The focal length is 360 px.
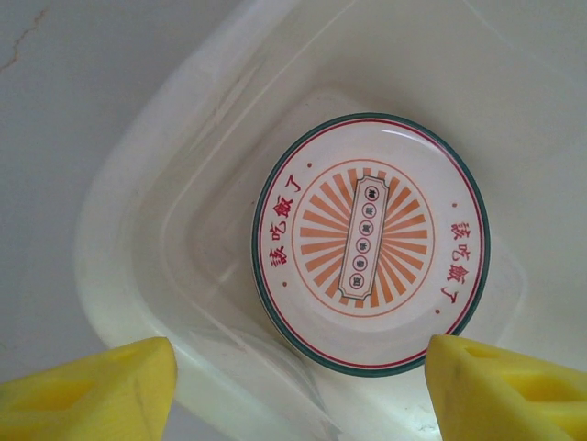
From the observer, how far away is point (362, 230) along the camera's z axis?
255 millimetres

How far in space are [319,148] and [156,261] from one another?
14.1cm

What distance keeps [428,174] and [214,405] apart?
0.223 meters

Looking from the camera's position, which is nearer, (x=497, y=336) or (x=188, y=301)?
(x=188, y=301)

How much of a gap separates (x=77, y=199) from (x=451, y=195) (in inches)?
10.61

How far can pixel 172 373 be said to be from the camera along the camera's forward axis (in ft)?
0.305

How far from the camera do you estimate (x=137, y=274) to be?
99 mm

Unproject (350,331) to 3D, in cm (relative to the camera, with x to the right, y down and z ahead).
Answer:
(3.9, 7.7, 24.9)

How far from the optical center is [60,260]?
0.245 meters

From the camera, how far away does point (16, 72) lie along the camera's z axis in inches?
9.63

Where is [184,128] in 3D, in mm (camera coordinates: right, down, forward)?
(-30, -26, 100)

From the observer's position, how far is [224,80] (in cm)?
10.4

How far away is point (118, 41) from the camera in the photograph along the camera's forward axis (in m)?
0.262

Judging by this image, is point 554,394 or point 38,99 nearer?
point 554,394

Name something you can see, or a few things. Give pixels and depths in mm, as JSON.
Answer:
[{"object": "top plate", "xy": [371, 243], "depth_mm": 257}, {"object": "bin", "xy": [138, 231], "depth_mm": 101}]

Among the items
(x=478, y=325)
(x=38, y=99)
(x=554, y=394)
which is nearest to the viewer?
(x=554, y=394)

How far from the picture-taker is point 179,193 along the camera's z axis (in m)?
0.263

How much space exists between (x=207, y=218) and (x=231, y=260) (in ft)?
0.119
